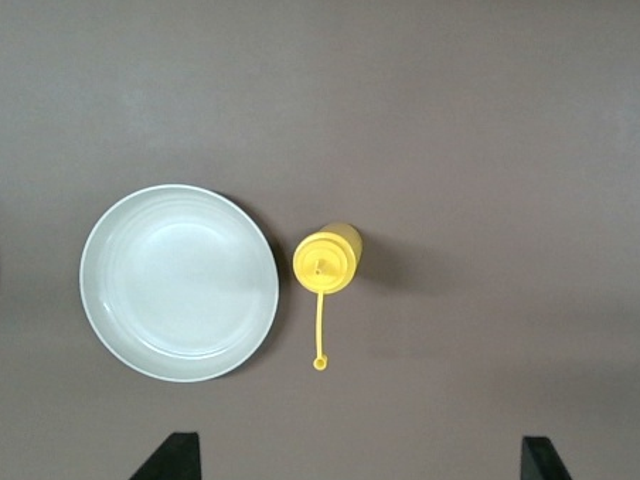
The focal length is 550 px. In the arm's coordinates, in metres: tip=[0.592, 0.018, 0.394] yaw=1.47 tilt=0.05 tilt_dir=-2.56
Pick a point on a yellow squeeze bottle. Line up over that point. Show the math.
Yellow squeeze bottle: pixel (327, 256)
Spot straight below the gripper: (398, 276)
Offset right in the image ≈ -0.048 m
Offset up in the image ≈ 0.034 m
Image right, in the arm's axes = (cos(yaw), sin(yaw)) = (cos(1.47), sin(1.47)) = (0.101, 0.995)
Image up, in the arm's axes = (-sin(yaw), cos(yaw)) = (-0.995, 0.101)
Move = offset right · image right + offset up · image up = -0.048 · (0.101, 0.995) + 0.034 · (-0.995, 0.101) = (-0.039, -0.044) m
New position = tip + move = (0.592, 0.018) + (-0.039, -0.044) = (0.553, -0.026) m
Distance to move = √((-0.039)² + (-0.044)²) = 0.059 m
Lined up before the move (within 0.02 m)? 0.059 ≥ 0.02, so no
